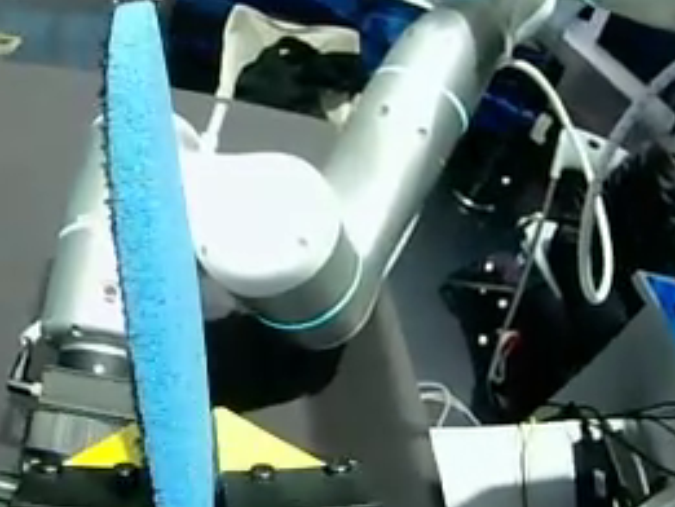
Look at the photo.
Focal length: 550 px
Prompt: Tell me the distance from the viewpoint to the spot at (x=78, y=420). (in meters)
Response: roughly 0.262 m

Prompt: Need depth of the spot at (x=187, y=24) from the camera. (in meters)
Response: roughly 1.851 m

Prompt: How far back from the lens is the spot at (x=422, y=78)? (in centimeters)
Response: roughly 45.0 cm

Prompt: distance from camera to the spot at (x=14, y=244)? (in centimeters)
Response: roughly 49.5 cm

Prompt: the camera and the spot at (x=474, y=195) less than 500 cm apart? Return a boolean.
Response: true

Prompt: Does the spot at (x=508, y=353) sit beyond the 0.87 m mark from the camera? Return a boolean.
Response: true

